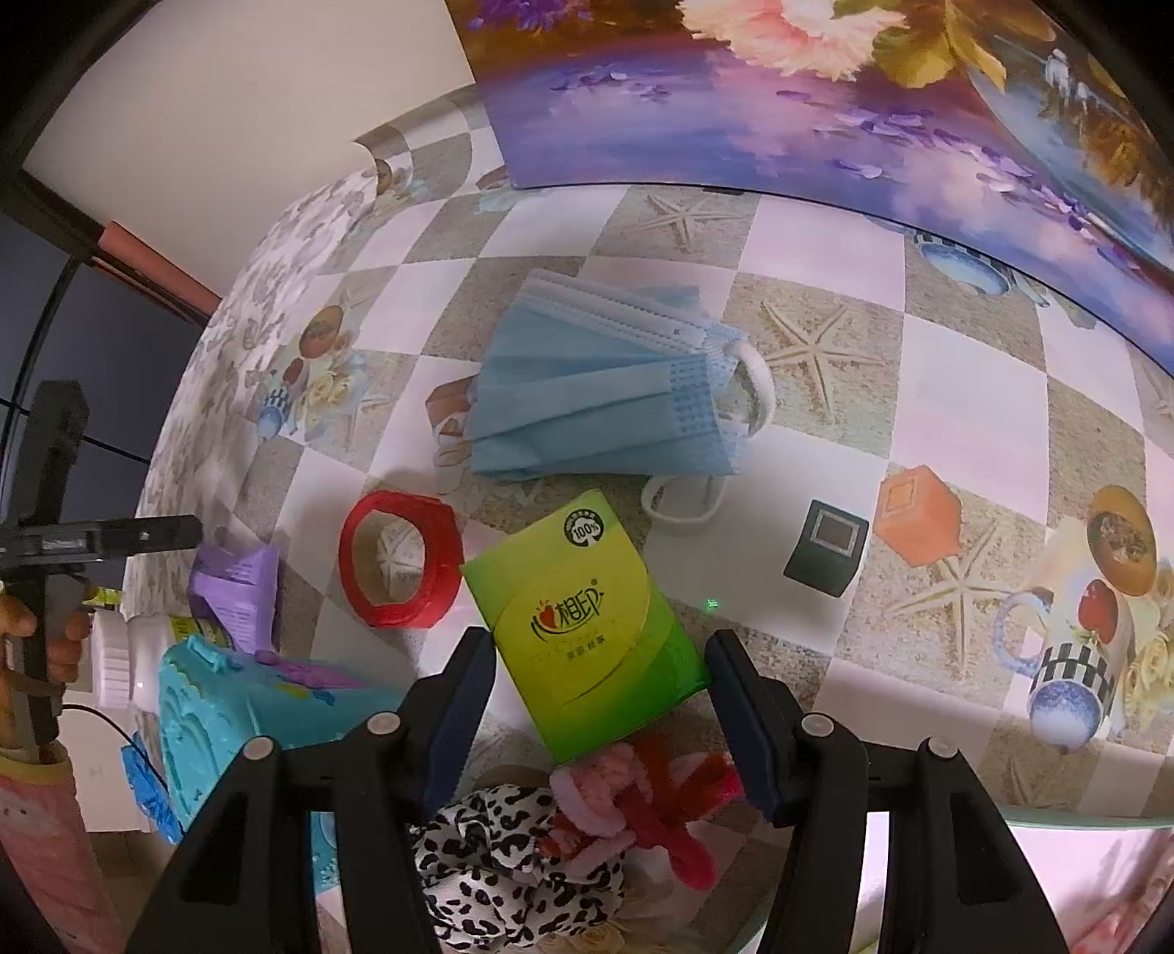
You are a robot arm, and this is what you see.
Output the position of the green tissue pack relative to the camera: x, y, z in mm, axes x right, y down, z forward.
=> (1, 35, 110)
